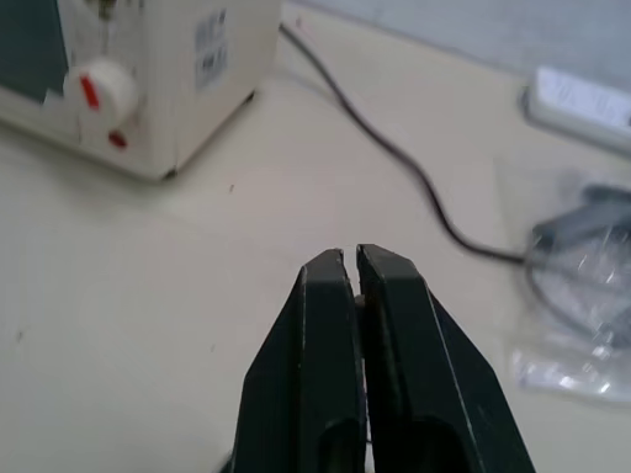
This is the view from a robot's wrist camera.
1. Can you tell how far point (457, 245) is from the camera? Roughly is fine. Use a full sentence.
The depth of point (457, 245) is 14 inches.
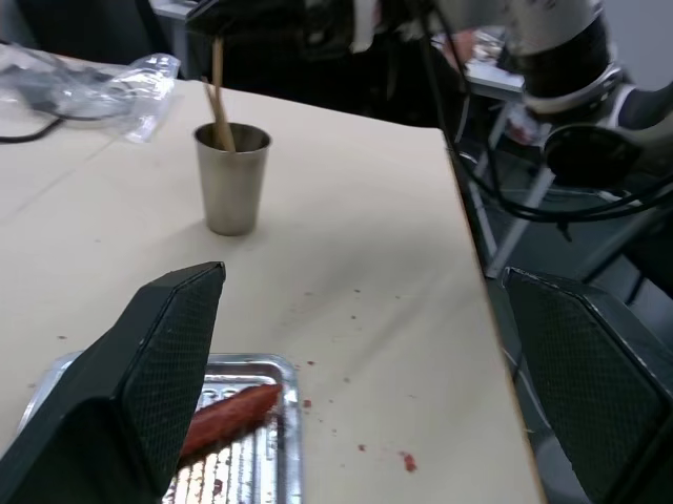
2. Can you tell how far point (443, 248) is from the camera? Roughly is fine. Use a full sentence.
The depth of point (443, 248) is 16 inches.
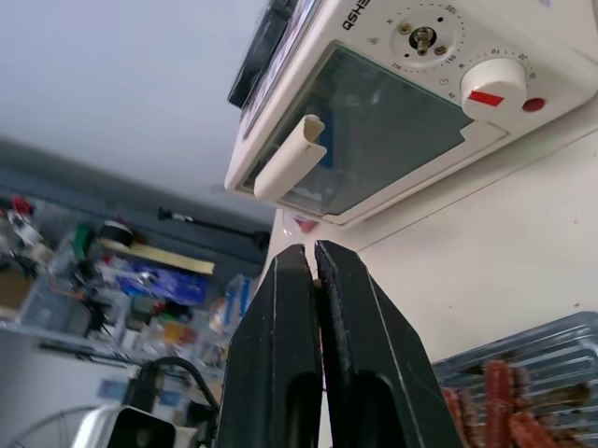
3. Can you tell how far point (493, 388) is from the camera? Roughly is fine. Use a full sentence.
The depth of point (493, 388) is 9 inches.
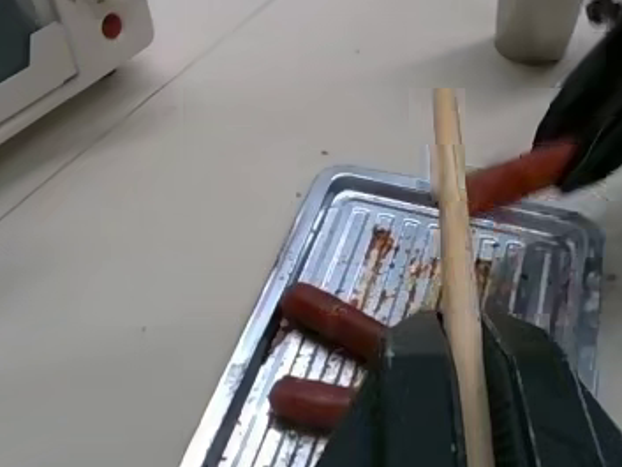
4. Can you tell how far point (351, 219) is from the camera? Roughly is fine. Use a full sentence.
The depth of point (351, 219) is 13 inches.
